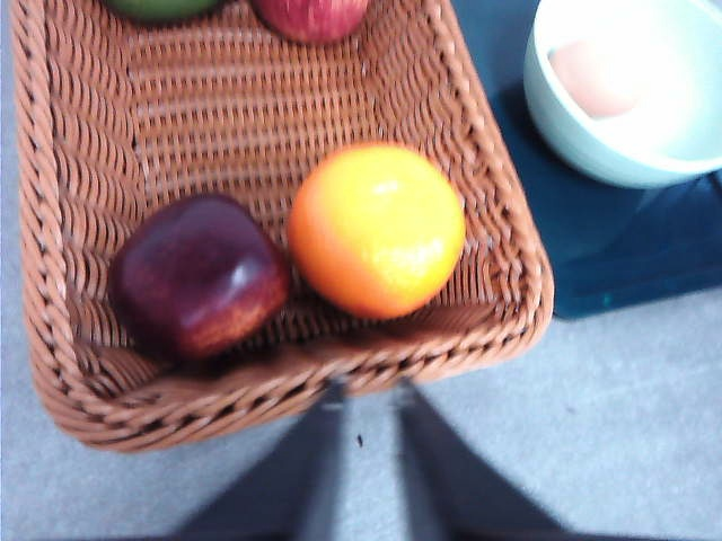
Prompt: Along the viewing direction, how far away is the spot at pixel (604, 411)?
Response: 268 mm

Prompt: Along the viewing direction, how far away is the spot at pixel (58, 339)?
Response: 168 mm

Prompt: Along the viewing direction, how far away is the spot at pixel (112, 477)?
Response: 212 mm

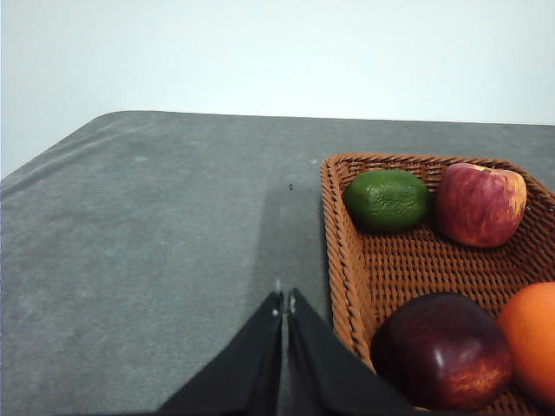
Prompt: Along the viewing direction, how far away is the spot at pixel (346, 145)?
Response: 614 mm

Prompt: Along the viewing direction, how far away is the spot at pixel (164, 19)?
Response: 662 mm

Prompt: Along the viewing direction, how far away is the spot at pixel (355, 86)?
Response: 708 mm

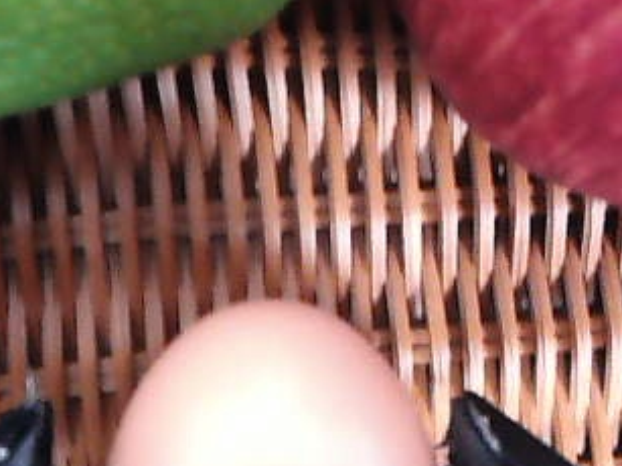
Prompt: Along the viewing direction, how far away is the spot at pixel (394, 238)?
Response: 141 mm

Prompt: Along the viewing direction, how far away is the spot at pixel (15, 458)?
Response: 105 mm

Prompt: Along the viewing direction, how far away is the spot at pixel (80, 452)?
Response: 139 mm

